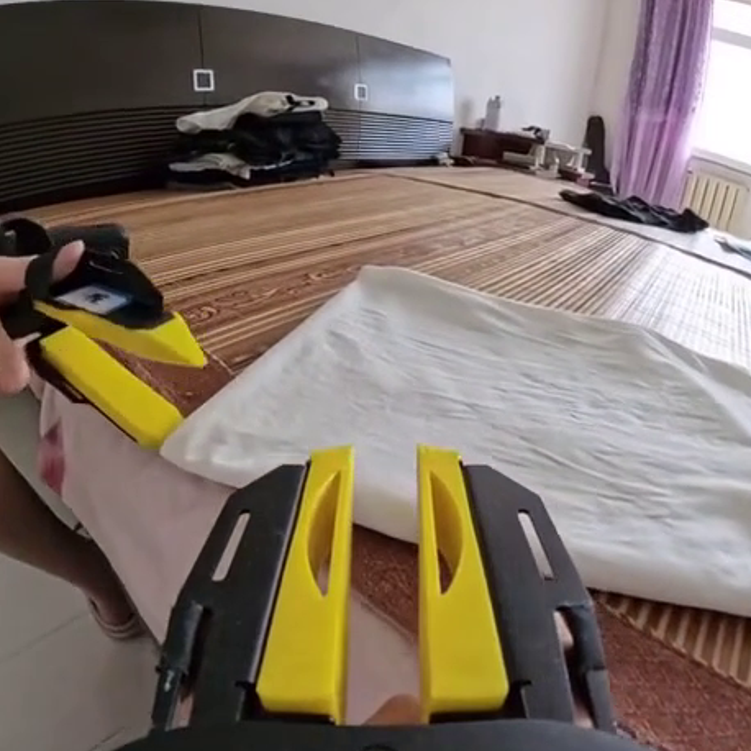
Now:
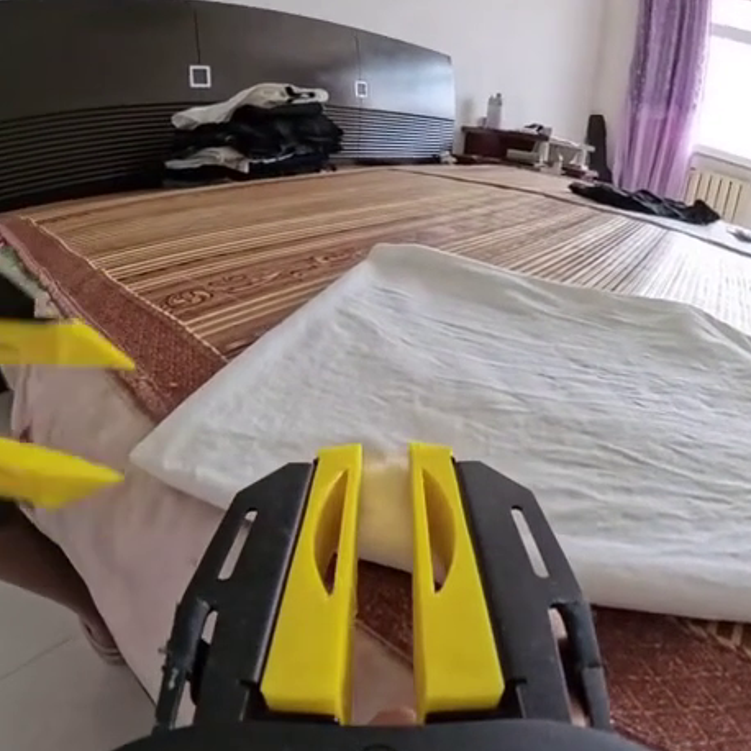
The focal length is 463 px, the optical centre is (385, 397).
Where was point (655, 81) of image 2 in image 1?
[654, 84]
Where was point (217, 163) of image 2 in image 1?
[219, 168]
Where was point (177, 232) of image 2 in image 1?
[184, 242]
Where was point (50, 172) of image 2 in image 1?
[58, 174]
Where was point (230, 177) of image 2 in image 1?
[232, 183]
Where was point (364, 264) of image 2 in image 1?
[353, 285]
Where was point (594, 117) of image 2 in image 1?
[593, 119]
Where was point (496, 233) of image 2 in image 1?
[479, 247]
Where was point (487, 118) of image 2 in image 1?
[486, 120]
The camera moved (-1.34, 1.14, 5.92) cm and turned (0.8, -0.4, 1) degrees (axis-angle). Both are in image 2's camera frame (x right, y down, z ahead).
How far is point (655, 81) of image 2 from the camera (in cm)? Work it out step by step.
In image 1: (654, 84)
Lens distortion: too large to triangulate
Depth by eye ~ 287.8 cm
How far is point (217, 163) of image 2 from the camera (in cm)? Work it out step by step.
In image 1: (219, 168)
Lens distortion: too large to triangulate
Depth by eye ~ 99.9 cm
